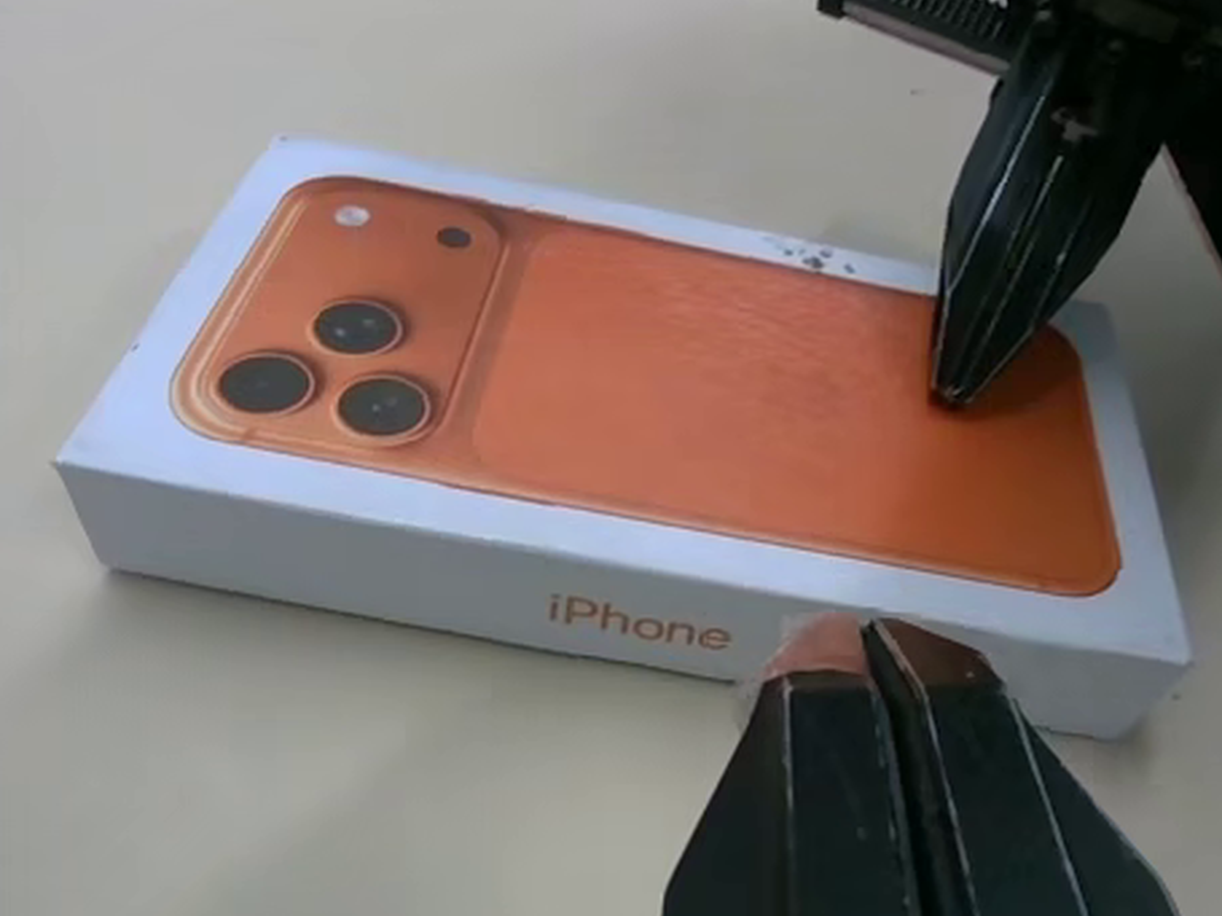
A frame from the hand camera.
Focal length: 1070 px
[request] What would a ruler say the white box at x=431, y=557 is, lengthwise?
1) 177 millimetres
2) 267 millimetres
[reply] 1) 177 millimetres
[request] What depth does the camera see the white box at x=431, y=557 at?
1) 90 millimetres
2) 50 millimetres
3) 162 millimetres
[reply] 3) 162 millimetres
